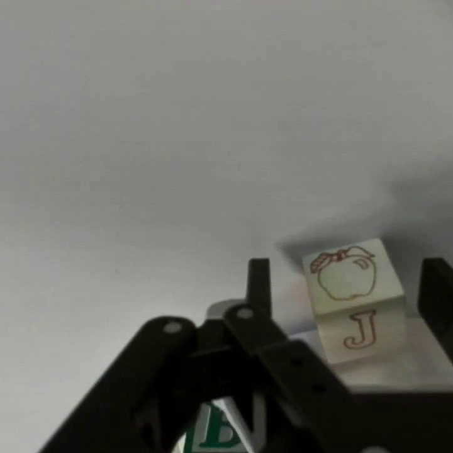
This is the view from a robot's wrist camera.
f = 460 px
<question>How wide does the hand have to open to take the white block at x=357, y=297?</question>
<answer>Approx. 0.030 meters.</answer>
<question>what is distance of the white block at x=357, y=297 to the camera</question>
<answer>Approx. 0.151 meters.</answer>
